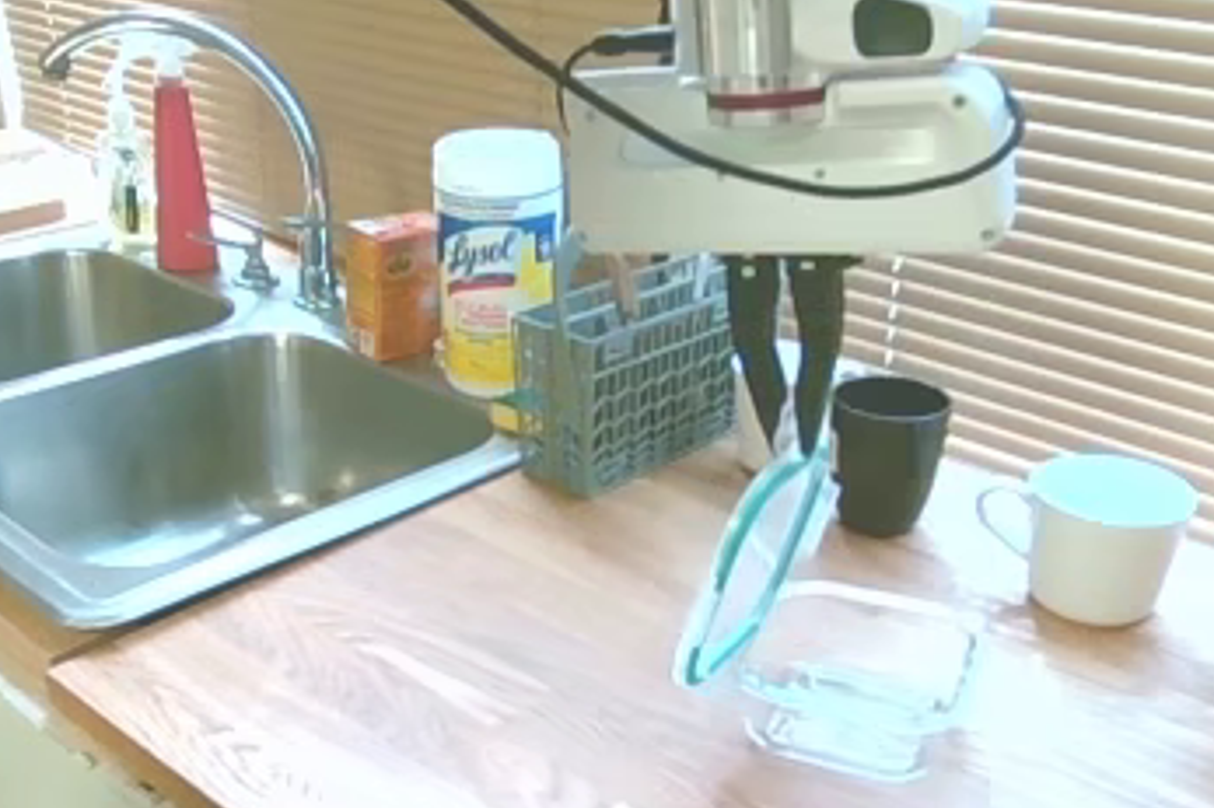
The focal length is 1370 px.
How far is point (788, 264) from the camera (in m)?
0.611
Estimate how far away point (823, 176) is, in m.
0.580
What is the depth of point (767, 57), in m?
0.544
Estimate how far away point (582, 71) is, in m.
0.620
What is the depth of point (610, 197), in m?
0.626
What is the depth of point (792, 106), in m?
0.563
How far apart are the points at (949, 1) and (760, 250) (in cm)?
13.2
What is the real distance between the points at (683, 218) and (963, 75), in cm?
13.7
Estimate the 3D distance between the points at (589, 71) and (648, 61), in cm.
3.0
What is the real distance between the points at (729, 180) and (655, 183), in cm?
3.5
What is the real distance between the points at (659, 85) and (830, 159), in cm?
8.3
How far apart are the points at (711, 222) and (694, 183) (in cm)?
1.8
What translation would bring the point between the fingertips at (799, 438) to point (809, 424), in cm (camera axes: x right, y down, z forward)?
0.2, -0.5, -1.8
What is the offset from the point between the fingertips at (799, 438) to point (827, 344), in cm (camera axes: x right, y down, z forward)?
0.7, -3.9, -3.6
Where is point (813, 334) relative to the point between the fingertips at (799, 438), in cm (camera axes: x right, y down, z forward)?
0.1, -4.4, -3.9
